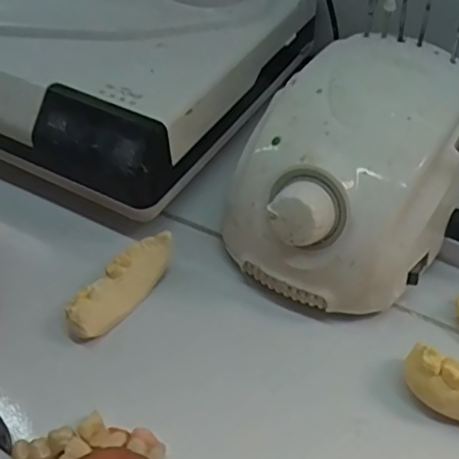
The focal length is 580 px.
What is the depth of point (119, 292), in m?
0.288
